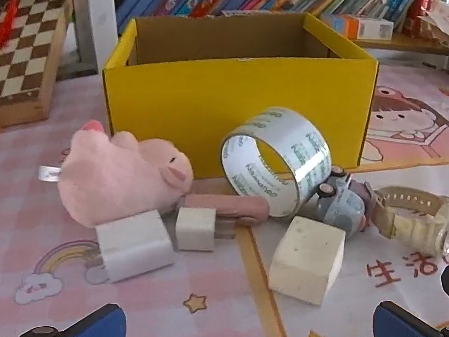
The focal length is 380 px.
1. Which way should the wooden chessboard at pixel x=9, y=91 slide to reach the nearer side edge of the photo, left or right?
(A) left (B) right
(A) left
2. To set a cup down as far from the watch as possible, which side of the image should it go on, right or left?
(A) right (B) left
(B) left
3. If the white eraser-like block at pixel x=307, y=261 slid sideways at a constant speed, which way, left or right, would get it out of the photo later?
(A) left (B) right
(A) left
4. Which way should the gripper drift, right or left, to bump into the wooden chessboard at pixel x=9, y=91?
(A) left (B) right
(A) left
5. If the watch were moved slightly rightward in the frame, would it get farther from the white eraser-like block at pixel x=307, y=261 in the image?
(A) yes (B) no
(A) yes
